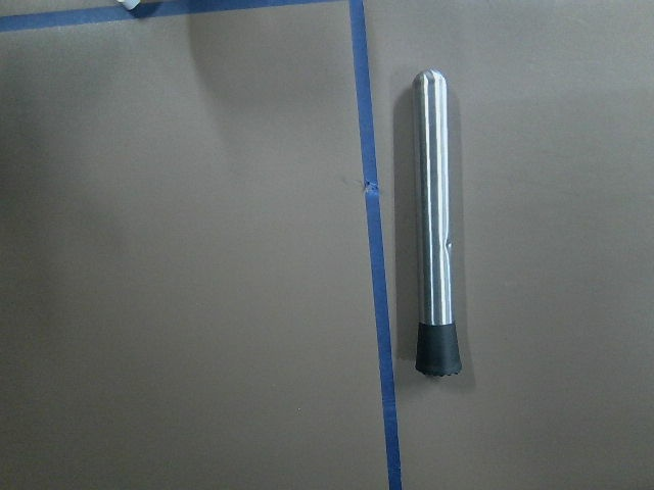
**Question:** Could you work out the distance between point (324,338) and point (21,113)?
(A) 55.3 cm (B) 26.3 cm (C) 116.1 cm (D) 12.5 cm
**Answer:** (B) 26.3 cm

**Question:** How far from the camera would you say point (451,400) is?
(A) 10.4 cm (B) 66.0 cm (C) 35.6 cm (D) 19.2 cm
**Answer:** (C) 35.6 cm

**Question:** Depth of point (426,474) from the viewer?
(A) 36.1 cm (B) 59.0 cm
**Answer:** (A) 36.1 cm

**Question:** Along the viewing direction, how far away is point (21,113)?
(A) 144.9 cm (B) 32.7 cm (C) 15.5 cm (D) 68.8 cm
**Answer:** (B) 32.7 cm

**Question:** What is the Euclidean distance between point (426,474) and point (451,400)?
(A) 3.0 cm (B) 6.0 cm (C) 12.1 cm
**Answer:** (B) 6.0 cm

**Question:** Quick one: depth of point (324,338)?
(A) 19.1 cm (B) 34.9 cm (C) 10.5 cm (D) 5.7 cm
**Answer:** (B) 34.9 cm

**Question:** How far away from the viewer does point (159,284) sit?
(A) 34.1 cm (B) 6.7 cm (C) 11.5 cm (D) 19.8 cm
**Answer:** (A) 34.1 cm

